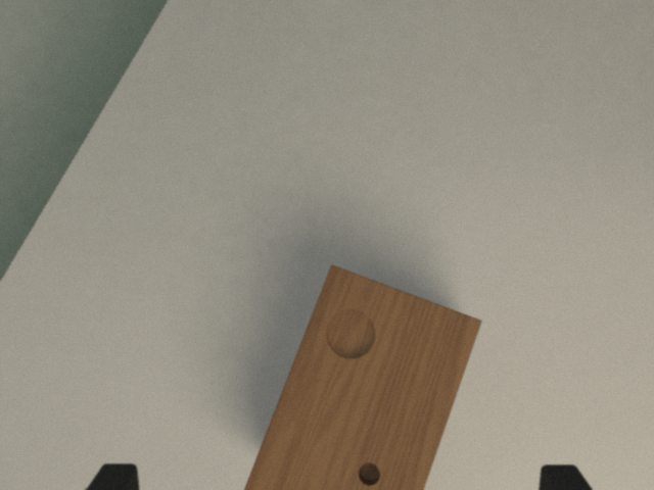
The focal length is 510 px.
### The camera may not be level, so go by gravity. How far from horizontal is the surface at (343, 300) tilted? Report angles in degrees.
0

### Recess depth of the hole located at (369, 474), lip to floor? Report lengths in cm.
1.0

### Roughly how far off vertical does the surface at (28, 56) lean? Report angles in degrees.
0

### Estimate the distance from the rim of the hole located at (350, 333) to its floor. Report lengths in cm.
0.3

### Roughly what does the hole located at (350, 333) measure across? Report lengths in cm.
2.5

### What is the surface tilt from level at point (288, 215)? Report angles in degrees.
0

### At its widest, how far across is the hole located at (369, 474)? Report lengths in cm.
1.1

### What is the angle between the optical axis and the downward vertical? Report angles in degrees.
13

